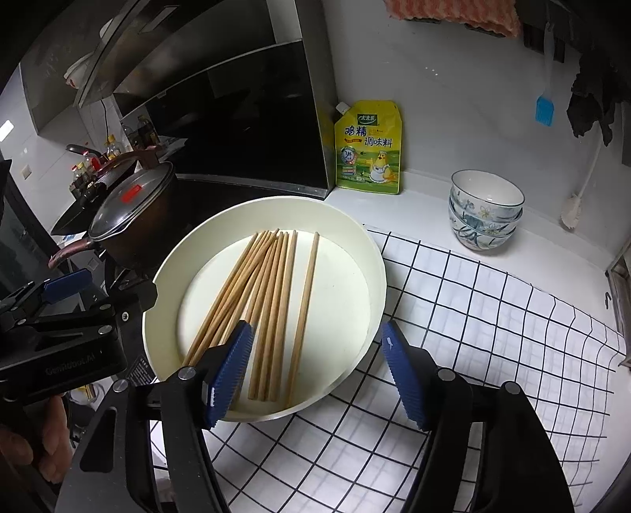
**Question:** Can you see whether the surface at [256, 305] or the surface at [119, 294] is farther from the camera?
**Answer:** surface at [256, 305]

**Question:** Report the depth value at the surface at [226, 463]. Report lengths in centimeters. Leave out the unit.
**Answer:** 19.2

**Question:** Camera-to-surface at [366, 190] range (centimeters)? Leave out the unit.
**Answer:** 44.1

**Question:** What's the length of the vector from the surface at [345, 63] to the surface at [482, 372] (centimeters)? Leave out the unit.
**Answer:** 50.2

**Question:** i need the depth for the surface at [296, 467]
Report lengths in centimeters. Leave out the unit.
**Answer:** 18.9

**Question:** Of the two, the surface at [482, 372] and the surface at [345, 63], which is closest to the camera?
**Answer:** surface at [482, 372]

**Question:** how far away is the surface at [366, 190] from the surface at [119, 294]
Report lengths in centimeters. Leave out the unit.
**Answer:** 42.9

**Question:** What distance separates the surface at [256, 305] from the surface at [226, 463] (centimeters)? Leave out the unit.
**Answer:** 19.9

